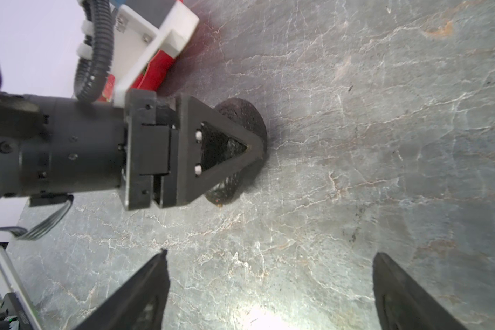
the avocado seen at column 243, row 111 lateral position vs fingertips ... 2.0 centimetres to the left
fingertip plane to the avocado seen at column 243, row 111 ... 13.9 centimetres
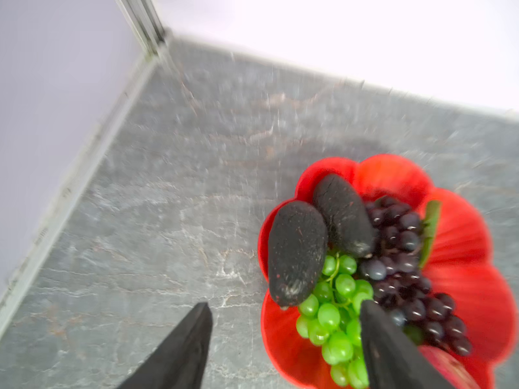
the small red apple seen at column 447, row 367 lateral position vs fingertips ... 13.9 centimetres to the right
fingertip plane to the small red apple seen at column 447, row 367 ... 3.6 centimetres
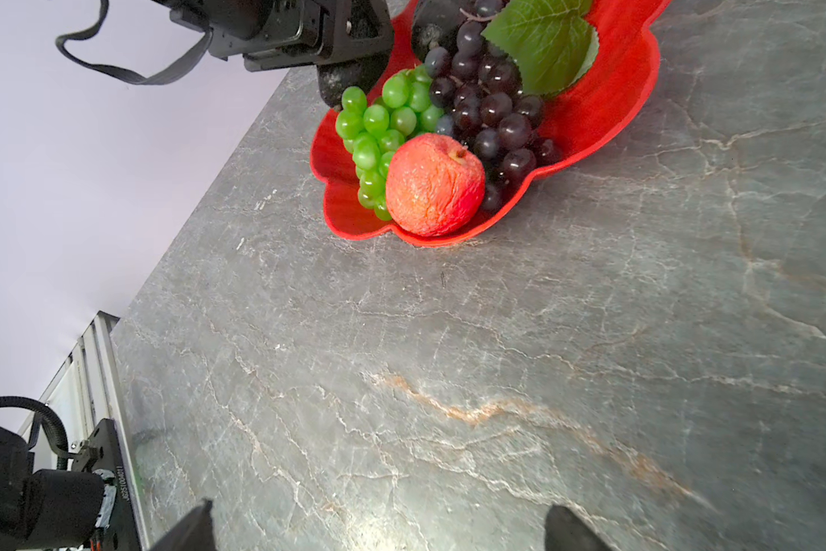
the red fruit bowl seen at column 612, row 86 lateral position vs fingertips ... 13.6 centimetres to the right
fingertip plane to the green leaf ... 21.8 centimetres
